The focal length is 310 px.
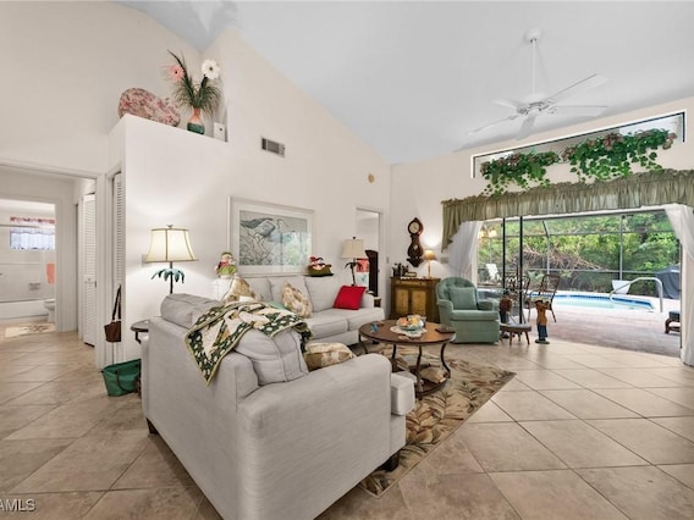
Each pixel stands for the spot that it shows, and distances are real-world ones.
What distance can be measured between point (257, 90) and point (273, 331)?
3934 millimetres

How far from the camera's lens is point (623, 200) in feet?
13.1

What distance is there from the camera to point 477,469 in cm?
179

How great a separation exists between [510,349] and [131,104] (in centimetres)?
538

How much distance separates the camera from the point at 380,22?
321 centimetres

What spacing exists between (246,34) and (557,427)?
203 inches

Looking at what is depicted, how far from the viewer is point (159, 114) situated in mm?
3343

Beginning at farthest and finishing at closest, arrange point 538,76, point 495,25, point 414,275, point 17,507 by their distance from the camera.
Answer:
point 414,275 > point 538,76 > point 495,25 > point 17,507

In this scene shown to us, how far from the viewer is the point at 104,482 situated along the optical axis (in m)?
1.62

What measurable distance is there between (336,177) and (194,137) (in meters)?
2.33

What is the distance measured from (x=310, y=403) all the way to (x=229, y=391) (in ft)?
1.05

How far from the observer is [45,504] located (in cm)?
147

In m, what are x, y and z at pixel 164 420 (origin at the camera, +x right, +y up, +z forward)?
(-1.08, -0.95, 1.81)

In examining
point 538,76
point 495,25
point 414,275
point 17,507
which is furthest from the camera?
point 414,275

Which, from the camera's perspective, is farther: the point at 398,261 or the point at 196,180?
the point at 398,261

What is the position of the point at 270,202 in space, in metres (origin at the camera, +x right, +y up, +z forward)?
(-1.07, 0.81, 4.29)

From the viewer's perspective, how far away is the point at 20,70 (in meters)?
2.84

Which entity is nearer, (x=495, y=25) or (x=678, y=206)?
(x=495, y=25)

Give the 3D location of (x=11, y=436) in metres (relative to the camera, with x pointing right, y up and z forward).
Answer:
(-2.24, -1.18, 2.03)

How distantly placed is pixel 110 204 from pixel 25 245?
18.1 feet

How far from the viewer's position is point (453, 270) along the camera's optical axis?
5.53 m

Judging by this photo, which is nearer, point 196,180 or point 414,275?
point 196,180

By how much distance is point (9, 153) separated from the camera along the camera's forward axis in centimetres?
277
